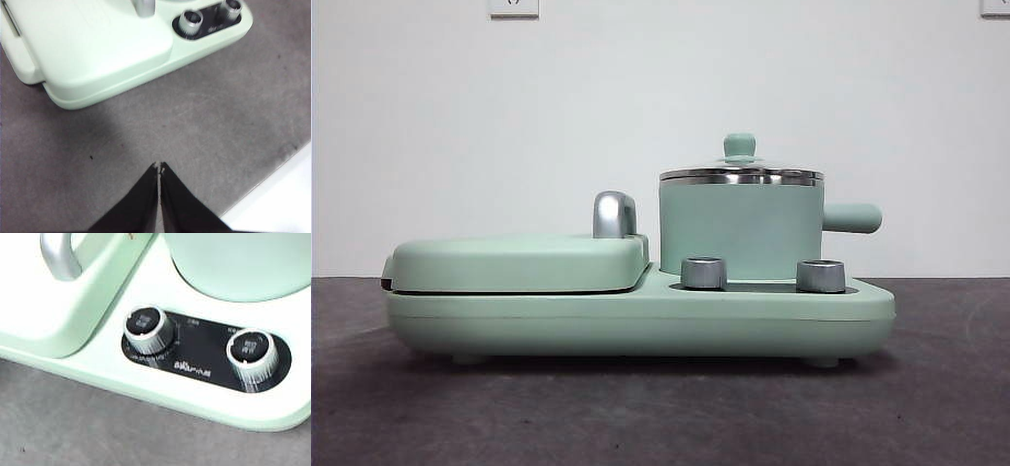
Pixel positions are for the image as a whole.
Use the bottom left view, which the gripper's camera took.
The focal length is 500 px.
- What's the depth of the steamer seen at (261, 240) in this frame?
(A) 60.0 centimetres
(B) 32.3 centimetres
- (B)
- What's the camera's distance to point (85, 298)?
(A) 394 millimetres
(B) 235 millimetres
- (A)
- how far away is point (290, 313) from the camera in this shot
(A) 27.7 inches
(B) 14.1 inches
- (B)
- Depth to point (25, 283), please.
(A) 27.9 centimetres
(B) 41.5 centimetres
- (B)
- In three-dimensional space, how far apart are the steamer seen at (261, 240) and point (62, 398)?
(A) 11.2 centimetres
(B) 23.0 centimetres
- (B)
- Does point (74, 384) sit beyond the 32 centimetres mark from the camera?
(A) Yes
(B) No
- (A)
